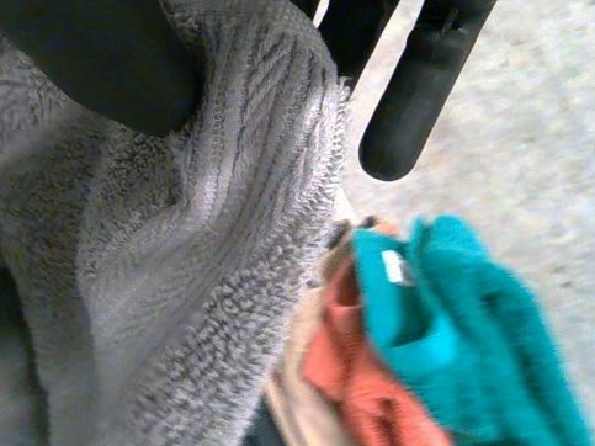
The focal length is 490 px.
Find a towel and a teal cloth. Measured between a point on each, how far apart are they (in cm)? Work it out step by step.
Towel: at (387, 420), depth ~ 25.7 cm
Teal cloth: at (474, 352), depth ~ 24.0 cm
Offset across the image ~ 5.7 cm
Depth offset = 25.7 - 24.0 = 1.7 cm
Distance = sqrt(offset across the image**2 + depth offset**2) = sqrt(5.7**2 + 1.7**2) = 5.9 cm
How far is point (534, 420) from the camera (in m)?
0.24
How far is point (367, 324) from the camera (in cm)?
26.0
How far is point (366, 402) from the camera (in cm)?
25.8
